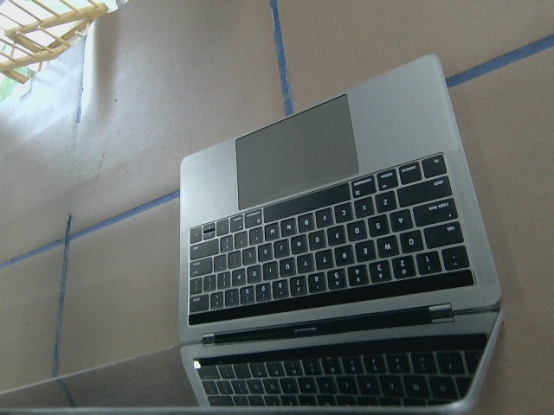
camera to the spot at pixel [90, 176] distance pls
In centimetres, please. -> 61.1 cm
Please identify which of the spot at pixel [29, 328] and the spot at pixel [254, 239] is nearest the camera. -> The spot at pixel [254, 239]
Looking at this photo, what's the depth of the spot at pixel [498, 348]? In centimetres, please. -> 27.2 cm
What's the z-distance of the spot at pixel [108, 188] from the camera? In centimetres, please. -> 57.6 cm
